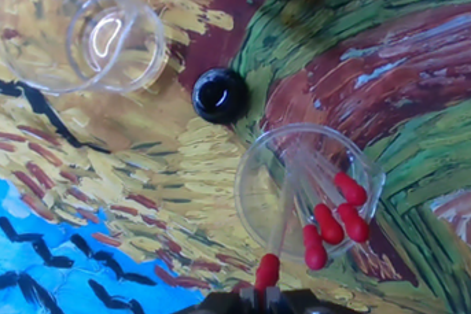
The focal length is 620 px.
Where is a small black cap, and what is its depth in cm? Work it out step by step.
Location: (219, 88)
Opposite edges: (192, 96), (247, 96)
Size in the image = 247 - 192 = 55 px
Actual size: about 4.2 cm
Depth = focal length * actual size / size in the image = 620 * 4.2 / 55 = 47.3 cm
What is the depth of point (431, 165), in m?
0.472
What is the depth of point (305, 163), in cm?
46.6
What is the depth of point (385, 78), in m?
0.475
